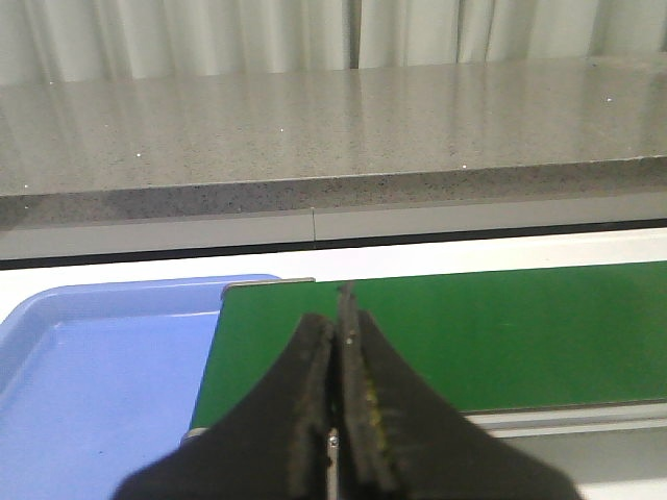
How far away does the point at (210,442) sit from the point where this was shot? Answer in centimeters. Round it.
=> 6 centimeters
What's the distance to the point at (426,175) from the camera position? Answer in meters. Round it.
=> 0.58 meters
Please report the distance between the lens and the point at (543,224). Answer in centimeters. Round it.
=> 63 centimeters
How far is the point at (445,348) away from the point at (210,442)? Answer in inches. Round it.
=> 12 inches
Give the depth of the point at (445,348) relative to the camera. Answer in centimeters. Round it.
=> 36 centimeters
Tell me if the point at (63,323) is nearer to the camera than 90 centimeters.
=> yes
